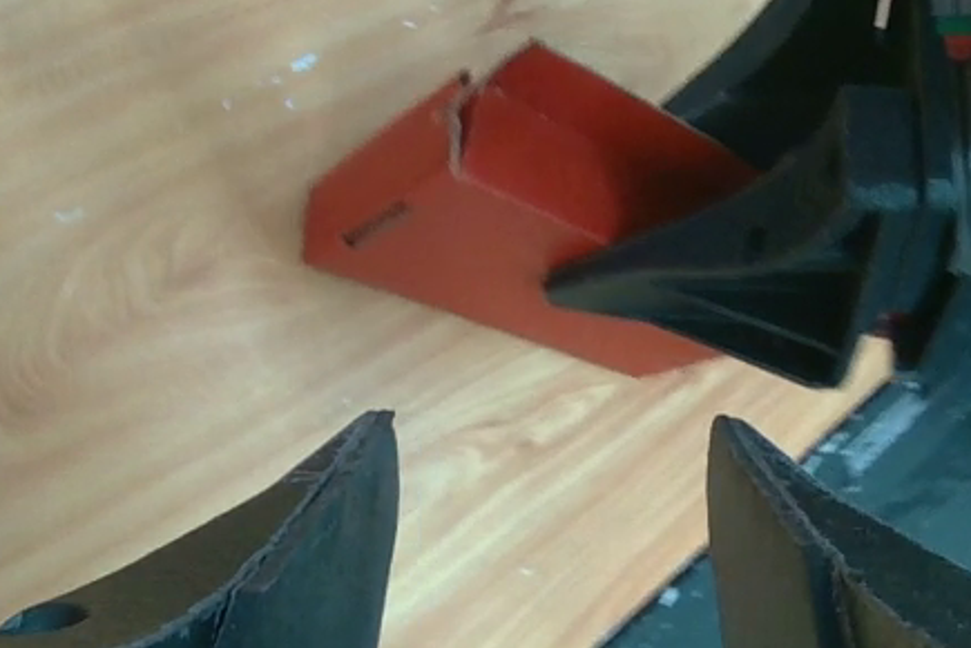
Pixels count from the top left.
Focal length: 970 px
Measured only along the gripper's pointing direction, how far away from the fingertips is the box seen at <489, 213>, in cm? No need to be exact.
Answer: The box seen at <489, 213> is 8 cm ahead.
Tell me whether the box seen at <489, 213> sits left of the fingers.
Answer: Yes
